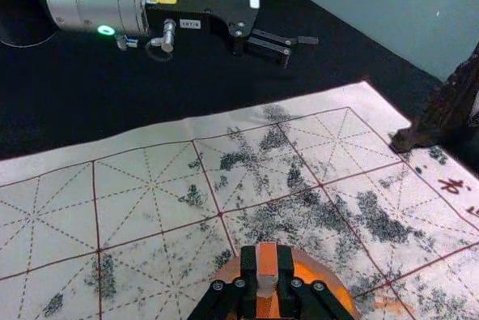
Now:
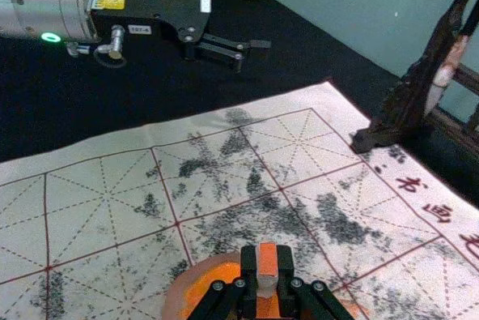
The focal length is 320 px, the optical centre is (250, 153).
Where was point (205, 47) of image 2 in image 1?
[253, 42]
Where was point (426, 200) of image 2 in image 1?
[469, 202]
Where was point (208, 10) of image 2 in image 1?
[257, 5]
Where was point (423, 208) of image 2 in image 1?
[467, 210]
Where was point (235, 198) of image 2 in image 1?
[275, 192]
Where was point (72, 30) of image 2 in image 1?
[127, 23]
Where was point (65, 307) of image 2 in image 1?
[117, 288]
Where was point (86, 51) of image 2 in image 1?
[135, 45]
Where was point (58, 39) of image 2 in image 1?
[112, 32]
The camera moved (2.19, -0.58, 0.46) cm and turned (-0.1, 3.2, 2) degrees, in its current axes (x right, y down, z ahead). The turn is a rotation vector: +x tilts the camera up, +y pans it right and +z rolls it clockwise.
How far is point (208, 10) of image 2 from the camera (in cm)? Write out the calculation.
Match in image 1: (257, 5)
Lens distortion: small
With the camera's turn undone = (257, 5) rotated by (0.1, -3.2, -2) degrees = (234, 4)
Parallax in x = 234 − 208 = 26 px
Pixels from centre = 234 − 250 = -16 px
Depth = (focal length × move right − pixels from centre × move ahead) ÷ parallax = (320 × 2.19 − (-16) × 0.46) ÷ 26 = (700.8 − (-7.36)) ÷ 26 = 708.16 ÷ 26 = 27.2 cm
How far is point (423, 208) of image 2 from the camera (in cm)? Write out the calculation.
Match in image 1: (467, 210)
Lens distortion: small
With the camera's turn undone = (467, 210) rotated by (0.1, -3.2, -2) degrees = (444, 200)
Parallax in x = 444 − 423 = 21 px
Pixels from centre = 444 − 250 = 194 px
Depth = (focal length × move right − pixels from centre × move ahead) ÷ parallax = (320 × 2.19 − 194 × 0.46) ÷ 21 = (700.8 − 89.24) ÷ 21 = 611.56 ÷ 21 = 29.1 cm
